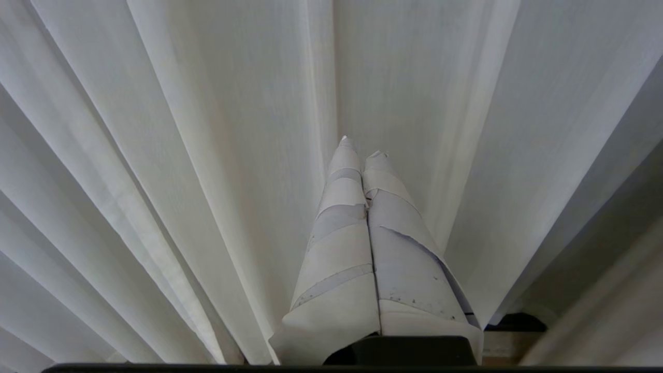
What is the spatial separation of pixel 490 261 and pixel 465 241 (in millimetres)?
93

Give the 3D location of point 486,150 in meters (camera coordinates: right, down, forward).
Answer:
(0.223, -0.059, 0.487)

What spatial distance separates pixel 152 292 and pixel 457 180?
2.150 feet

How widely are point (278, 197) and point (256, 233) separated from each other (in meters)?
0.090

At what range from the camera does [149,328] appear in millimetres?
771

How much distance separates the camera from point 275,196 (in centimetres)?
54.6

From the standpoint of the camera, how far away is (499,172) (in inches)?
20.33

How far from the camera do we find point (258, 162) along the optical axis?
1.619 feet

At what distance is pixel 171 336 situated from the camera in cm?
82.2

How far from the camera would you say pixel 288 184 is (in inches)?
20.95

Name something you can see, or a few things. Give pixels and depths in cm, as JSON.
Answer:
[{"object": "pleats", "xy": [233, 155], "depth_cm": 47.0}]

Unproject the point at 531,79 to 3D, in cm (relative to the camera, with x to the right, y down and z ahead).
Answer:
(24.8, -14.0, 41.6)

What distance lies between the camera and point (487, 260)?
2.191 feet

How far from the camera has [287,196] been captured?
0.550 meters

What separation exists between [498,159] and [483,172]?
0.030m
